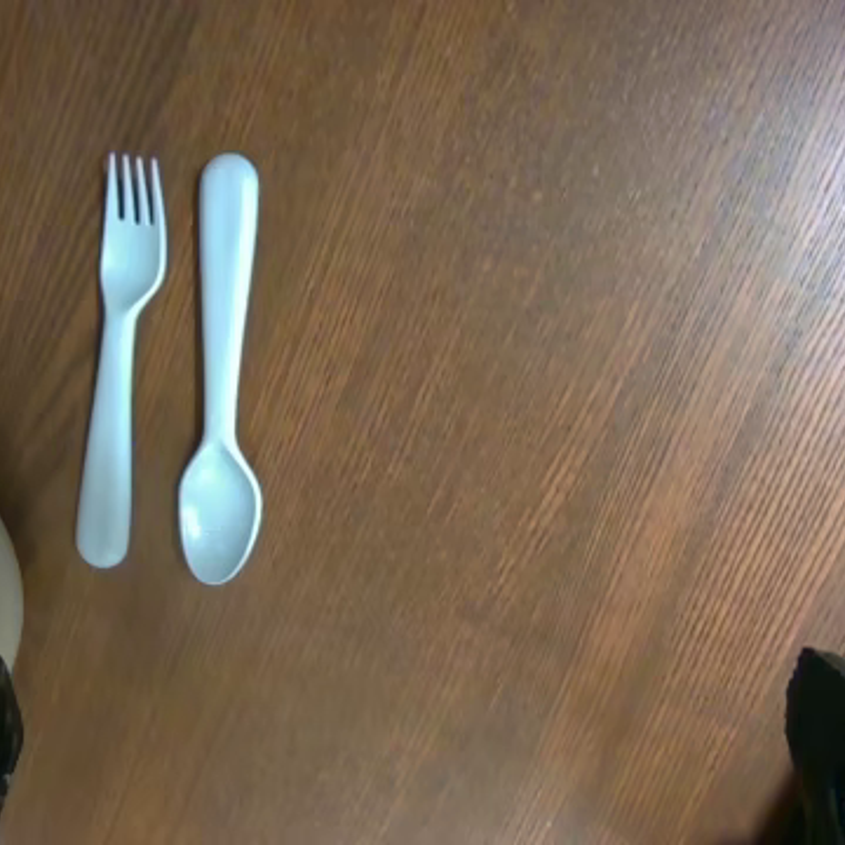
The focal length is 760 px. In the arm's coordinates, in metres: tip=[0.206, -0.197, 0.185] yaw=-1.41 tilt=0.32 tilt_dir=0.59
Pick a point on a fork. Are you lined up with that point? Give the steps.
Fork: pixel (132, 271)
Spot straight below the gripper: (456, 440)
Gap right in the picture ≈ -0.124 m
Gap up in the picture ≈ 0.063 m
Picture right, in the arm's axes = (cos(yaw), sin(yaw)) = (cos(-1.41), sin(-1.41)) = (0.160, -0.987)
Picture up, in the arm's axes = (-sin(yaw), cos(yaw)) = (0.987, 0.160)
Move = gap right × picture right + gap up × picture up = -0.124 × (0.160, -0.987) + 0.063 × (0.987, 0.160) = (0.042, 0.132) m
Goal = tip + move = (0.206, -0.197) + (0.042, 0.132) = (0.248, -0.065) m
Length of the move = √(0.042² + 0.132²) = 0.139 m
Lined up (within 0.02 m)? 0.139 ≥ 0.02, so no
